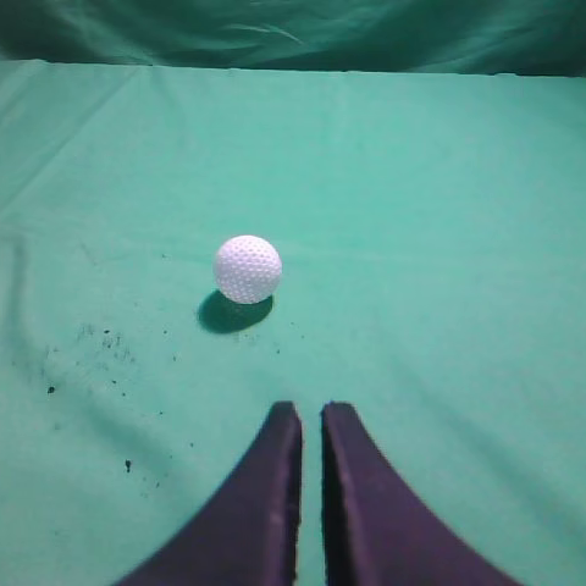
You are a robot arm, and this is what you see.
What's the camera's distance to the ball?
(A) 0.200 m
(B) 0.328 m
B
teleop check: sideways distance from claw to the ball?
(A) left by 0.027 m
(B) right by 0.027 m
A
